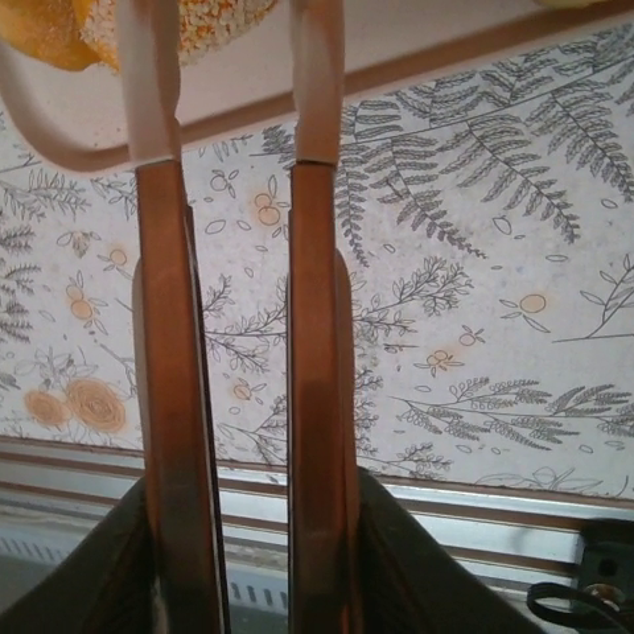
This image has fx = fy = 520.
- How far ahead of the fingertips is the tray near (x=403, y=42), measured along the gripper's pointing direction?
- ~4.4 inches.
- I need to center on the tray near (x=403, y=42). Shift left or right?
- Right.
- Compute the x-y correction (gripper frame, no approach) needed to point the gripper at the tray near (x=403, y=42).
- 1.9 inches right / 3.1 inches up.
